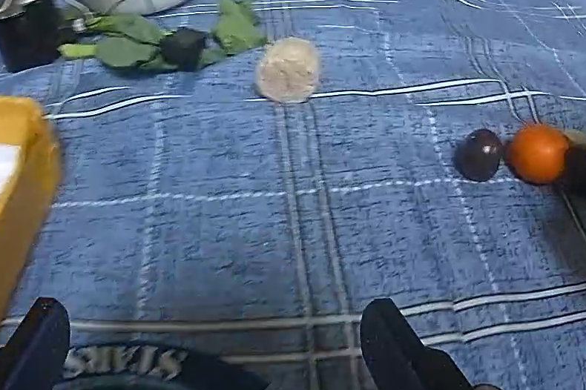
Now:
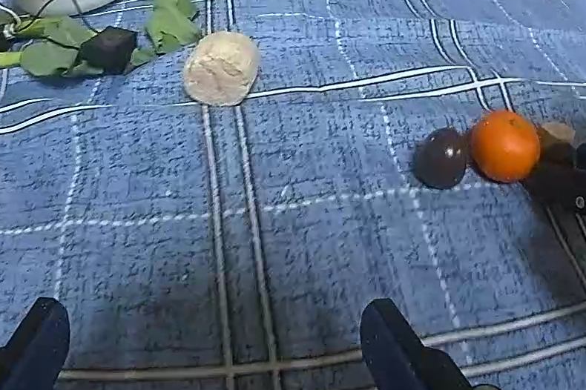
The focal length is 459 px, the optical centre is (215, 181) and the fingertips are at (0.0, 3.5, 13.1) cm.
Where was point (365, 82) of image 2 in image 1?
[412, 89]
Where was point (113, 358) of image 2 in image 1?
[203, 312]
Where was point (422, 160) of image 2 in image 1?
[463, 156]
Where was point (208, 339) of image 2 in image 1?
[288, 295]
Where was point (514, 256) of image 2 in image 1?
[540, 239]
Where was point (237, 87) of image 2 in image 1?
[305, 86]
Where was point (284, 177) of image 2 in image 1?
[348, 165]
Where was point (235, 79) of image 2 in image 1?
[304, 79]
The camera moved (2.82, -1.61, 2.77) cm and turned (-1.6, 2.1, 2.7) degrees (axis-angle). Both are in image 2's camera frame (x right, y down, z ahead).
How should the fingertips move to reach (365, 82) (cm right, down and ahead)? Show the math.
Same point in image 1: (412, 89)
Lens distortion: too large to triangulate
Depth by eye ≈ 24.3 cm
Right of the camera ≈ 8.4 cm
Down from the camera ≈ -5.5 cm
From the fingertips = (right, down, depth) − fingertips = (8.4, -5.5, 24.3) − (0.0, 3.5, 13.1) = (8.4, -9.0, 11.2) cm
Between the fingers? no
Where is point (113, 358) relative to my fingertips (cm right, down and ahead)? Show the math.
Same point in image 1: (203, 312)
Lens distortion: too large to triangulate
Depth by eye ≈ 15.7 cm
Right of the camera ≈ -3.7 cm
Down from the camera ≈ 6.5 cm
From the fingertips = (right, down, depth) − fingertips = (-3.7, 6.5, 15.7) − (0.0, 3.5, 13.1) = (-3.7, 3.0, 2.6) cm
Between the fingers? no
